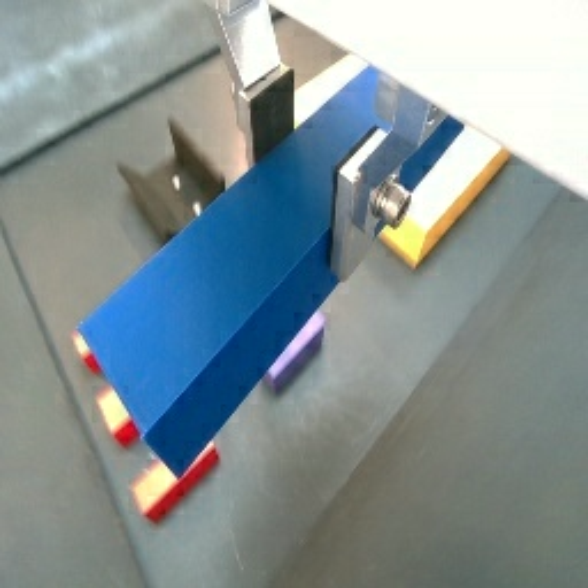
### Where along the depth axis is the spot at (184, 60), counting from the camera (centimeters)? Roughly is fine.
61 centimeters

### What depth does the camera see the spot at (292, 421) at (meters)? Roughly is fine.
0.34 meters

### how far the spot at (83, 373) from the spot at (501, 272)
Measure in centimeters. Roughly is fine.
47 centimeters

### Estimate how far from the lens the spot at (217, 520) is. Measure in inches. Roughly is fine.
12 inches

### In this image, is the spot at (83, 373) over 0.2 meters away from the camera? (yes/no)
yes

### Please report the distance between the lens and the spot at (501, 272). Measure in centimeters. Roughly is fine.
42 centimeters

